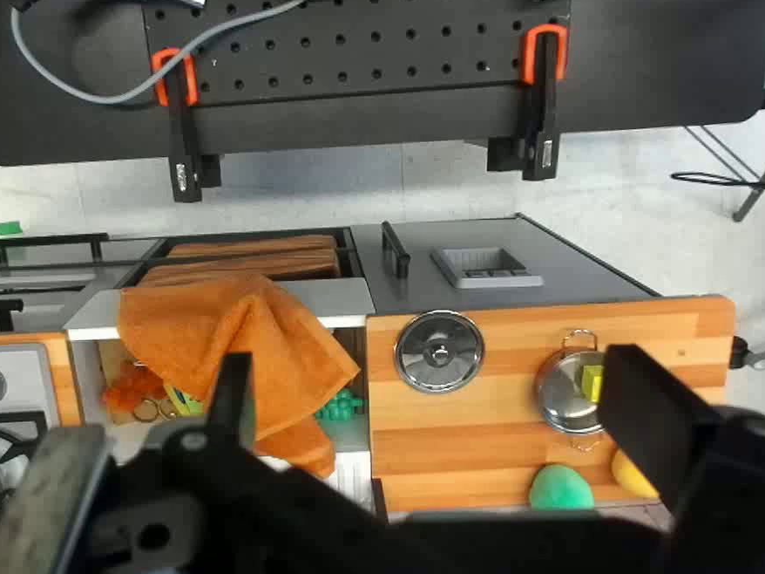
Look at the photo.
If a hook dragged the small pot seen at (567, 410) horizontally until it reached the nearer side edge of the picture, would it move right or left?
=> right
If the small pot seen at (567, 410) were shoved to the left across the picture, would it head toward the middle or the edge?
=> the middle
